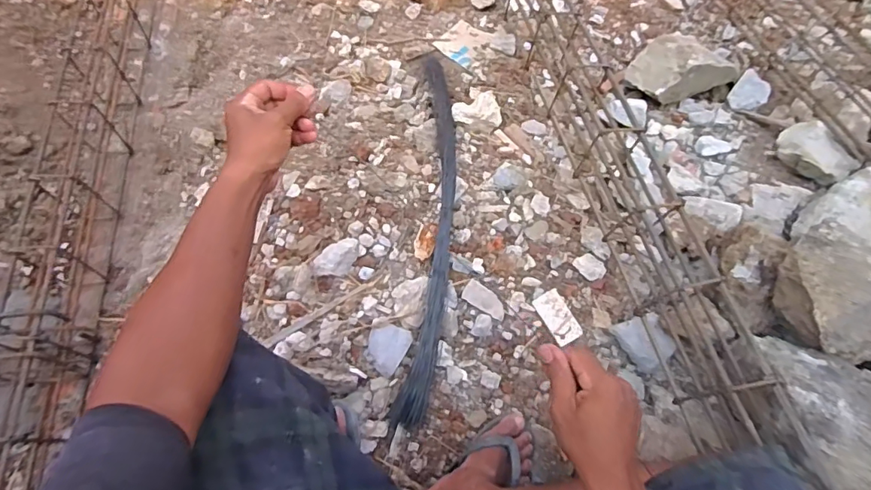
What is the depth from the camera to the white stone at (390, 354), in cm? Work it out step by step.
Edges: (389, 324), (389, 377)
Physical size across the view ≈ 9.4 cm
Size in pixels = 377 − 324 = 53 px
Focal length ≈ 500 px
Distance from the camera = focal length × physical size ÷ size in pixels = 500 × 9.4 ÷ 53 = 88.7 cm
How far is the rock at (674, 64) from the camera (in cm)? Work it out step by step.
Edges: (624, 79), (739, 69)
Physical size across the view ≈ 27.5 cm
Size in pixels = √((739 − 624)² + (79 − 69)²) = 115 px
Distance from the camera = focal length × physical size ÷ size in pixels = 500 × 27.5 ÷ 115 = 119.6 cm
